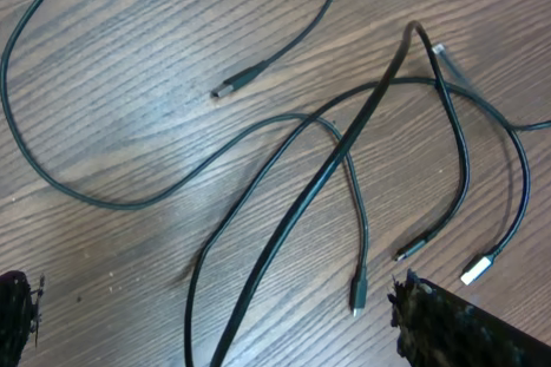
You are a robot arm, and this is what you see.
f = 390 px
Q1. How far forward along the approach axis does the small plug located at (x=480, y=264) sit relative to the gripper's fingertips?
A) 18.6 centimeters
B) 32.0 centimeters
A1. A

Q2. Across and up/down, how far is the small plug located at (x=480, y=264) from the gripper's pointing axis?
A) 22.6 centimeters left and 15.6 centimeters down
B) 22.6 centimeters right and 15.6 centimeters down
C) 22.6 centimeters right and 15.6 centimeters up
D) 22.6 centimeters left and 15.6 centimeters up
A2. B

